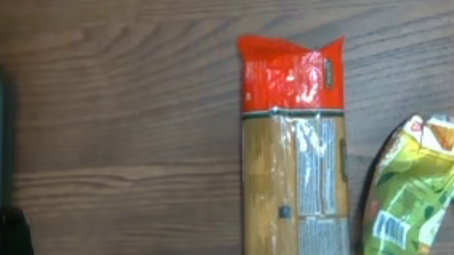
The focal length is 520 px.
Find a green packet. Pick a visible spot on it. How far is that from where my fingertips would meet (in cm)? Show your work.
Where the fingertips would meet: at (290, 237), depth ≈ 9.5 cm
Green packet: at (424, 154), depth ≈ 40.6 cm
Forward = object depth − fingertip depth = 40.6 − 9.5 = 31.1 cm
Right of the fingertips ≈ 10.1 cm
Down from the fingertips ≈ 4.6 cm
Straight-line distance = √(forward² + right² + down²) = √(31.1² + 10.1² + 4.6²) = 33.0 cm
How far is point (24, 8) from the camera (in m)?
0.47
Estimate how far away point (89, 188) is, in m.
0.44
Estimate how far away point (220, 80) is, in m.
0.46
